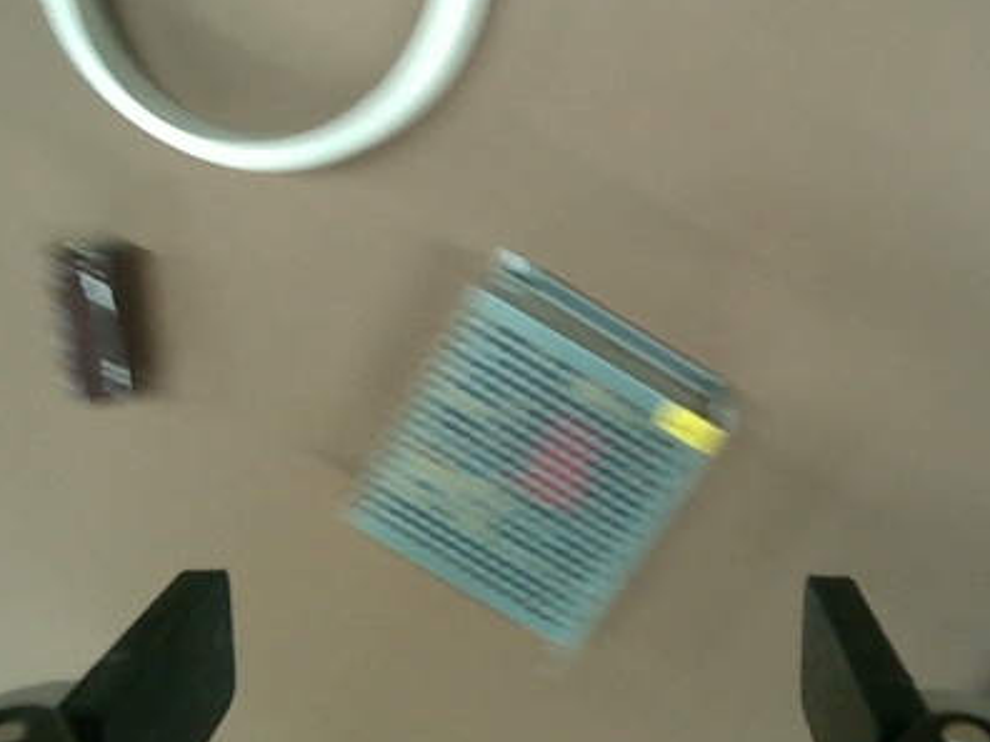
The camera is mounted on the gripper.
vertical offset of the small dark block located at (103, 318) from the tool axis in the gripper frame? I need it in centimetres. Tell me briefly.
Move the gripper 2 centimetres up.

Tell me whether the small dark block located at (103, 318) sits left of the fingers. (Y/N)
Y.

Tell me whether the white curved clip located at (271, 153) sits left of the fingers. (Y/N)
Y.

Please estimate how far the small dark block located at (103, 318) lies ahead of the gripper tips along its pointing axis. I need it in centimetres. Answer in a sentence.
The approach-axis offset between the TCP and the small dark block located at (103, 318) is 22 centimetres.

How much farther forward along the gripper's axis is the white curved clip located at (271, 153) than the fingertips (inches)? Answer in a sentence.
Along the tool axis, the white curved clip located at (271, 153) sits beyond the tool tip by 8 inches.

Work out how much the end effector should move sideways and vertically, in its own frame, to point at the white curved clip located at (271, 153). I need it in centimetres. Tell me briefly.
Go 10 centimetres left and 8 centimetres up.

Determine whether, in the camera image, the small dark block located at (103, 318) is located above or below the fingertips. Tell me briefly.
In the camera image, the small dark block located at (103, 318) is above the fingertips.

